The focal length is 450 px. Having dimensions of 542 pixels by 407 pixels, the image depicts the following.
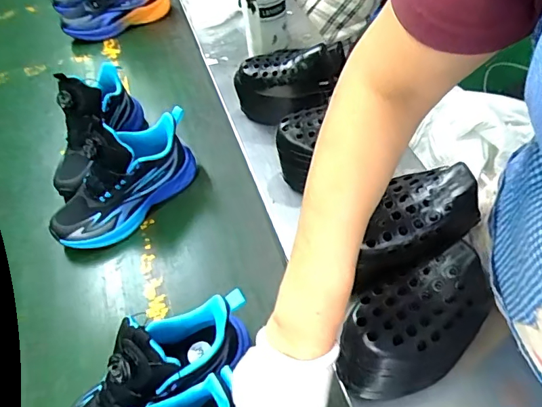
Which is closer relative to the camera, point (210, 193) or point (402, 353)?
point (402, 353)

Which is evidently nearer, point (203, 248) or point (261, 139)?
point (203, 248)

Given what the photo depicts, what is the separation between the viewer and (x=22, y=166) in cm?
80.6

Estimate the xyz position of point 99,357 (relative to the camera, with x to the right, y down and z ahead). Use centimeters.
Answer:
(-21.5, 19.2, 56.5)

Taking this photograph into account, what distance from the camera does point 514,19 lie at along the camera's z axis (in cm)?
24.5

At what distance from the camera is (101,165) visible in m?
0.609

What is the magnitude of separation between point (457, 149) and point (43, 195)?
2.771 feet

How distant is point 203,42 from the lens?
1010mm

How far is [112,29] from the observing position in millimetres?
1095

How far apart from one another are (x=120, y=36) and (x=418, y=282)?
0.946m

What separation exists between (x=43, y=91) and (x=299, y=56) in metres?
0.629

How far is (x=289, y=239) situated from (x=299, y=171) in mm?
98

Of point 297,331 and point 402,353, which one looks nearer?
point 297,331

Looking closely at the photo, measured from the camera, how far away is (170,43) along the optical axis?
3.542 ft

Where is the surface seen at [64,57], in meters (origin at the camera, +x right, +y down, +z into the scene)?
(-0.479, -0.339, 1.049)

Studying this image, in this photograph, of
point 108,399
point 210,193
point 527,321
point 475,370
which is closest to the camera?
point 527,321

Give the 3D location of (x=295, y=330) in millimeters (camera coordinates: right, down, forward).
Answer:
(19, 99, 351)

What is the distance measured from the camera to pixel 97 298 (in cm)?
61.3

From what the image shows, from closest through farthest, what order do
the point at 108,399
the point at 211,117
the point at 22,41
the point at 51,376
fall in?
the point at 108,399
the point at 51,376
the point at 211,117
the point at 22,41

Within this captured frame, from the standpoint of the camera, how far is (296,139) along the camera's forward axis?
0.590 meters

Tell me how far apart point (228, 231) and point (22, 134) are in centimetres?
48.9

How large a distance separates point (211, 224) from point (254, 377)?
328mm

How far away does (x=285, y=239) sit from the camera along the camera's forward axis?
0.644 meters
